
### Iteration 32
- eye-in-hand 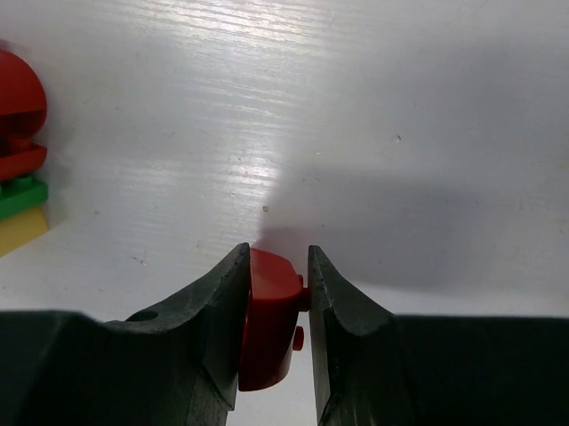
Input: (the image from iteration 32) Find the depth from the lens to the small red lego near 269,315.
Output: roughly 119 mm
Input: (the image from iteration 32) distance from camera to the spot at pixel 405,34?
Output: roughly 125 mm

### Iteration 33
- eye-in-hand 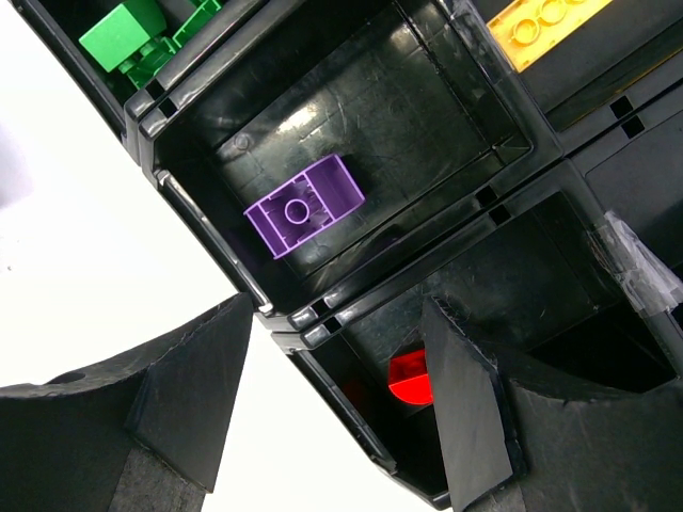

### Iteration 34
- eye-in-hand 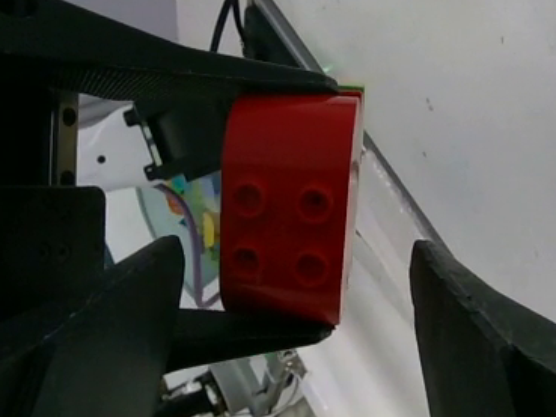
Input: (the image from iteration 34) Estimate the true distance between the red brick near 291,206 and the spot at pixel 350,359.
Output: roughly 612 mm
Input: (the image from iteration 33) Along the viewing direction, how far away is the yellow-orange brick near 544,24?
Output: roughly 222 mm
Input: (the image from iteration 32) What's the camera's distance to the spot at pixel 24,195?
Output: roughly 161 mm
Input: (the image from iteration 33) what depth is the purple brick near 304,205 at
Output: roughly 222 mm
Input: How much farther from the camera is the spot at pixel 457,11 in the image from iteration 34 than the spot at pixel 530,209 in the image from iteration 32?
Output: 178 mm
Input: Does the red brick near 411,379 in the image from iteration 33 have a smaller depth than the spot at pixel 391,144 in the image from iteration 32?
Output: no
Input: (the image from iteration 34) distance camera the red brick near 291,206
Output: roughly 143 mm
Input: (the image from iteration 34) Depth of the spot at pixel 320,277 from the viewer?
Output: roughly 147 mm
